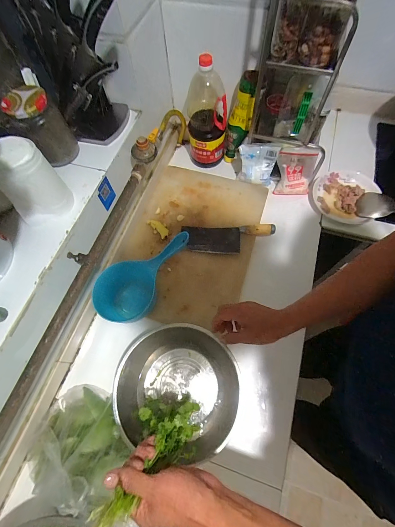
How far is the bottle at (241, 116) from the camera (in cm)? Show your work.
Opposite edges: (251, 70), (230, 162)
Real size ≈ 28.2 cm
Size in the image = √((251 - 230)² + (162 - 70)²) = 94 px
Focal length ≈ 250 px
Distance from the camera = focal length × real size / size in the image = 250 × 28.2 / 94 = 75.0 cm
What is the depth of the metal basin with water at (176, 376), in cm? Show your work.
Opposite edges: (180, 323), (180, 464)
Real size ≈ 31.2 cm
Size in the image = 464 - 323 = 141 px
Distance from the camera = focal length × real size / size in the image = 250 × 31.2 / 141 = 55.3 cm
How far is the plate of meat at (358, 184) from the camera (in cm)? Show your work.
Opposite edges: (311, 192), (380, 192)
Real size ≈ 21.3 cm
Size in the image = 380 - 311 = 69 px
Distance from the camera = focal length × real size / size in the image = 250 × 21.3 / 69 = 77.2 cm
